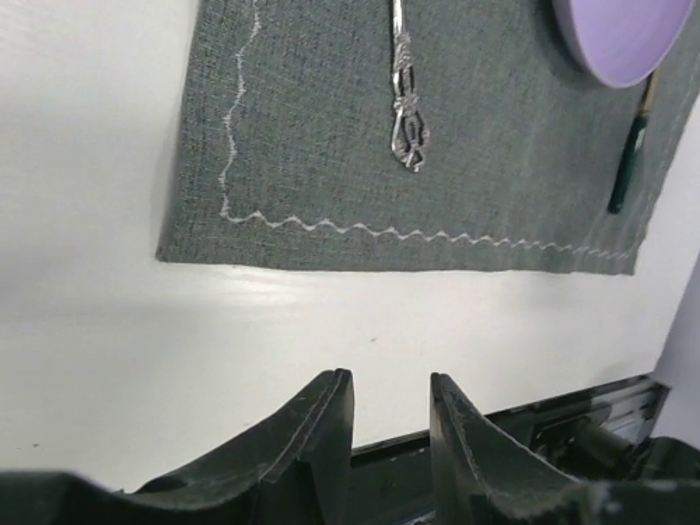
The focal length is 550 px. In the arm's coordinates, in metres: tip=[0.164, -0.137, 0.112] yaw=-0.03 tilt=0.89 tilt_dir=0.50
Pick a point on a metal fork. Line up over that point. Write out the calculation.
Metal fork: at (410, 135)
Spot straight below the gripper: (201, 271)
Offset right in the image ≈ 0.116 m
Offset up in the image ≈ 0.037 m
Image right, in the arm's axes = (cos(yaw), sin(yaw)) = (cos(-0.03), sin(-0.03)) = (1.000, -0.030)
Image up, in the arm's axes = (-sin(yaw), cos(yaw)) = (0.030, 1.000)
Move = offset right × image right + offset up × image up = 0.116 × (1.000, -0.030) + 0.037 × (0.030, 1.000) = (0.117, 0.034) m
Target = tip + move = (0.164, -0.137) + (0.117, 0.034) = (0.281, -0.103) m
Length of the move = √(0.117² + 0.034²) = 0.122 m
Lined up before the move (within 0.02 m)? 0.122 ≥ 0.02, so no
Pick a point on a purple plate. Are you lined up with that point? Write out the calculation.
Purple plate: at (619, 23)
Spot straight below the gripper: (201, 271)
Offset right in the image ≈ 0.308 m
Offset up in the image ≈ 0.088 m
Image right, in the arm's axes = (cos(yaw), sin(yaw)) = (cos(-0.03), sin(-0.03)) = (1.000, -0.030)
Image up, in the arm's axes = (-sin(yaw), cos(yaw)) = (0.030, 1.000)
Move = offset right × image right + offset up × image up = 0.308 × (1.000, -0.030) + 0.088 × (0.030, 1.000) = (0.311, 0.079) m
Target = tip + move = (0.164, -0.137) + (0.311, 0.079) = (0.475, -0.058) m
Length of the move = √(0.311² + 0.079²) = 0.321 m
Lined up (within 0.02 m)? 0.321 ≥ 0.02, so no
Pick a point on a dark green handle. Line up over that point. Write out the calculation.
Dark green handle: at (639, 130)
Spot straight below the gripper: (201, 271)
Offset right in the image ≈ 0.383 m
Offset up in the image ≈ 0.010 m
Image right, in the arm's axes = (cos(yaw), sin(yaw)) = (cos(-0.03), sin(-0.03)) = (1.000, -0.030)
Image up, in the arm's axes = (-sin(yaw), cos(yaw)) = (0.030, 1.000)
Move = offset right × image right + offset up × image up = 0.383 × (1.000, -0.030) + 0.010 × (0.030, 1.000) = (0.383, -0.001) m
Target = tip + move = (0.164, -0.137) + (0.383, -0.001) = (0.547, -0.138) m
Length of the move = √(0.383² + (-0.001)²) = 0.383 m
Lined up before the move (within 0.02 m)? 0.383 ≥ 0.02, so no
